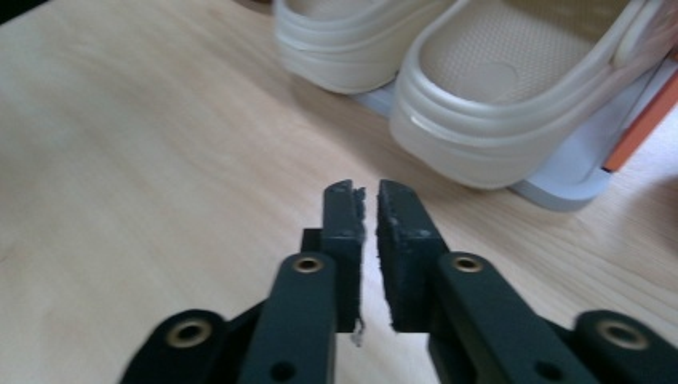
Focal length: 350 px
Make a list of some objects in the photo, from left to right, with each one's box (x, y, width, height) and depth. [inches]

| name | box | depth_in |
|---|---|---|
| white clog shoe | [273, 0, 181, 94] | 7.8 |
| white clog shoe | [390, 0, 288, 189] | 7.2 |
| orange object | [603, 70, 75, 101] | 6.4 |

